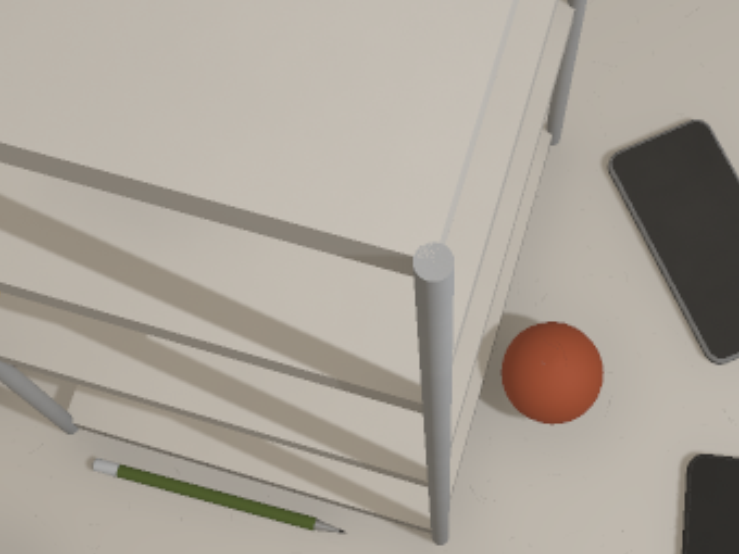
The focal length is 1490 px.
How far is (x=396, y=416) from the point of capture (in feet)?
2.207

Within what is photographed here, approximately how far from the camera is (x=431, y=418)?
498 millimetres

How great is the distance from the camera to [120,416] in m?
0.849

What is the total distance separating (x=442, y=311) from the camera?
370 millimetres

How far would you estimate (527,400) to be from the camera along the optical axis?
2.670 feet

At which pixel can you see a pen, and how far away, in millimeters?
[211,496], 843 millimeters
